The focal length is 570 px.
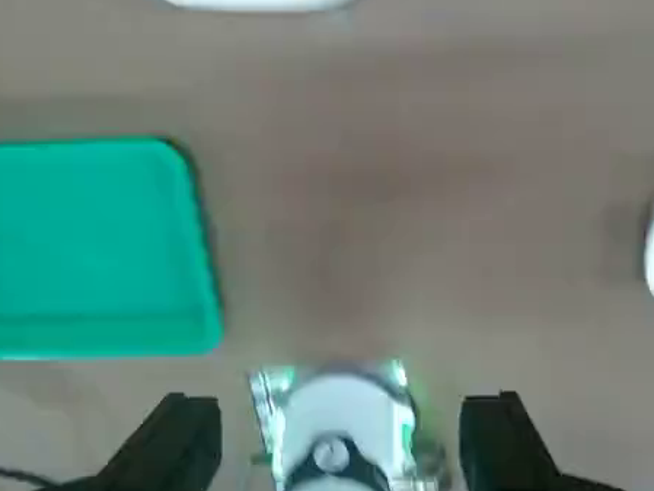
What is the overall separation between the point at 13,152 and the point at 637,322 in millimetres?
709

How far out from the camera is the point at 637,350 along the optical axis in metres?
0.663

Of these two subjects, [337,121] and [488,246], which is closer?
[337,121]

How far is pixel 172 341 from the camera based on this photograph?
27.02 inches

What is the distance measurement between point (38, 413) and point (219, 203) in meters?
0.419

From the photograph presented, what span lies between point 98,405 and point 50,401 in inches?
2.45

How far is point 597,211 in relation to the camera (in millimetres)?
574

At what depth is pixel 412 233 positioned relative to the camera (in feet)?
1.989

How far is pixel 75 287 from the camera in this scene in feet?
2.214

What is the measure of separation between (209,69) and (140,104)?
0.079m

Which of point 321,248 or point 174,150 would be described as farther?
point 321,248

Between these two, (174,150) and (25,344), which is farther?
(25,344)

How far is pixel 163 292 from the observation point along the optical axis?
2.189 feet

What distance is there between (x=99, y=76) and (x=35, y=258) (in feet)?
0.763

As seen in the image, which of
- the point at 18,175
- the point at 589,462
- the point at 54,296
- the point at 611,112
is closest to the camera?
the point at 611,112

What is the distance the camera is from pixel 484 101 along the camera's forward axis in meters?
0.527

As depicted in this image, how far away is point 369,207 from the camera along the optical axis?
1.953ft

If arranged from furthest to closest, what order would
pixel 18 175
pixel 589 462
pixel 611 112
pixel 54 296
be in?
pixel 589 462, pixel 54 296, pixel 18 175, pixel 611 112

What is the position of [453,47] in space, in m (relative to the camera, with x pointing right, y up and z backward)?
(0.117, 0.183, -0.505)

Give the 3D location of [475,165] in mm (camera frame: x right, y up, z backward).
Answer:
(152, 82, -561)

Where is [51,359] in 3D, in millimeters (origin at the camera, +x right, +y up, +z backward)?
(-339, -140, -735)

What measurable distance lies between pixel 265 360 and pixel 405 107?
361 mm

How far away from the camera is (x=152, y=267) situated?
65.1 cm
